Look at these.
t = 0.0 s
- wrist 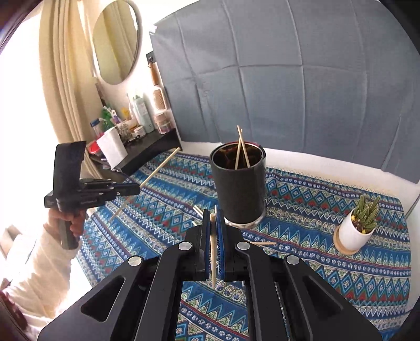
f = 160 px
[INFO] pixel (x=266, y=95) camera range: 0.454 metres.
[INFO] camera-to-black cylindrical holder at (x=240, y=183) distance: 0.276 metres.
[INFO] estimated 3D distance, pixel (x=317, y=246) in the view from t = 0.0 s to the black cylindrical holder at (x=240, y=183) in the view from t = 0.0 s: 0.220 metres.
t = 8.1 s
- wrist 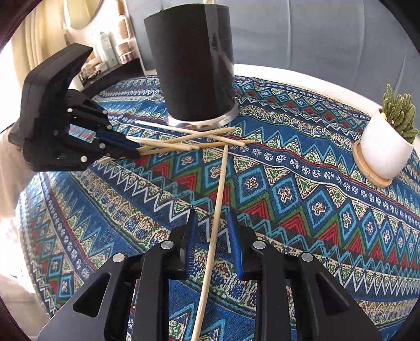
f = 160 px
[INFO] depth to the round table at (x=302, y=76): 0.337 metres.
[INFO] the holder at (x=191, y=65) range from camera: 0.147 metres.
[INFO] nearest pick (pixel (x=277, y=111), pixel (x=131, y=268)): Pixel (x=131, y=268).
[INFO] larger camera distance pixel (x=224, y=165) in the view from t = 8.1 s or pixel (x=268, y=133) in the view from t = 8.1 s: Pixel (x=268, y=133) in the view from t = 8.1 s.
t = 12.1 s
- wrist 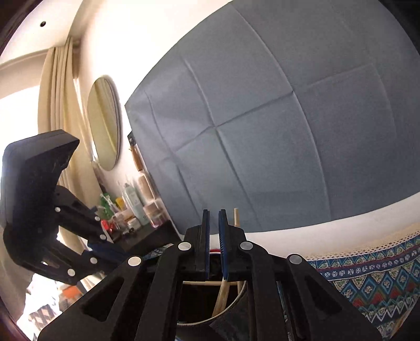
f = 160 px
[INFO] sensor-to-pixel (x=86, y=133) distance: 0.994 metres.
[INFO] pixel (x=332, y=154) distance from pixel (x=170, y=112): 0.450 metres.
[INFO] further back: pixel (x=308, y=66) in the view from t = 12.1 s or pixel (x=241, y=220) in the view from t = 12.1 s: Pixel (x=241, y=220) in the view from t = 12.1 s.
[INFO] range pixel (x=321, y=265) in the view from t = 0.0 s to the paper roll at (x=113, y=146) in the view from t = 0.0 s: 0.797 metres.
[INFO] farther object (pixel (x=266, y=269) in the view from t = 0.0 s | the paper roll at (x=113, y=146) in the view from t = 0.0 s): The paper roll at (x=113, y=146) in the view from t = 0.0 s.
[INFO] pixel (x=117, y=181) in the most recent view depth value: 0.841 metres.
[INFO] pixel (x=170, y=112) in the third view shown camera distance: 0.461 metres.
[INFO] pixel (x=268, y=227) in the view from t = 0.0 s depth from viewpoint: 0.334 metres.
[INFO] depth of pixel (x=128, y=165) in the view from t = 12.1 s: 0.723 metres.
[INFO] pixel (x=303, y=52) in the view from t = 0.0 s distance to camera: 0.300 metres.
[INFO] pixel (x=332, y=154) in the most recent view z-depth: 0.253 metres.
